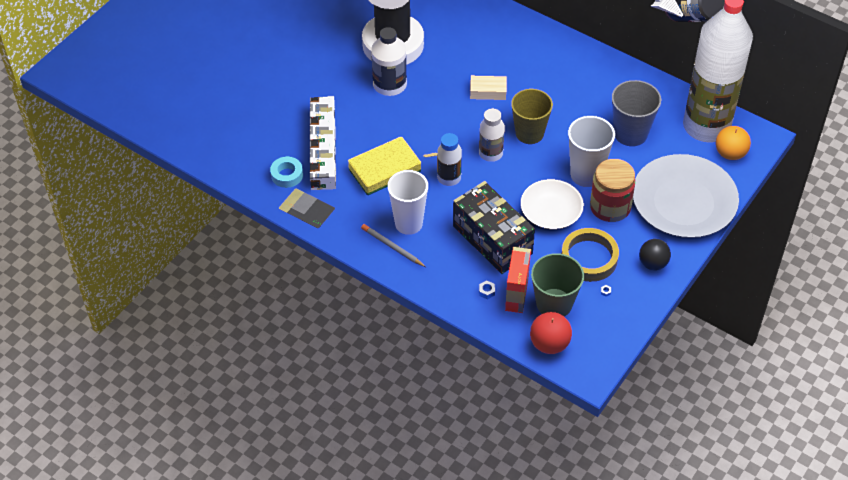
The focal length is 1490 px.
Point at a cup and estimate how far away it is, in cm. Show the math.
Position in the image: (556, 283)
Endpoints: (552, 311), (560, 254)
Span in the image = √((560 − 552)² + (311 − 254)²) = 58 px
Physical span ≈ 9.8 cm
Depth = focal length × physical span ÷ span in the image = 1490 × 9.8 ÷ 58 = 251.8 cm
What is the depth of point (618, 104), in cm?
269.1
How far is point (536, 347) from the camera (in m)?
2.416
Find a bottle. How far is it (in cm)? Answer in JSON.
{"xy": [449, 160], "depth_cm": 259.3}
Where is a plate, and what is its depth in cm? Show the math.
Position in the image: (685, 195)
Endpoints: (634, 189), (738, 201)
Span in the image = √((738 − 634)² + (201 − 189)²) = 105 px
Physical span ≈ 18.2 cm
Depth = focal length × physical span ÷ span in the image = 1490 × 18.2 ÷ 105 = 258.3 cm
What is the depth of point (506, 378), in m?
3.427
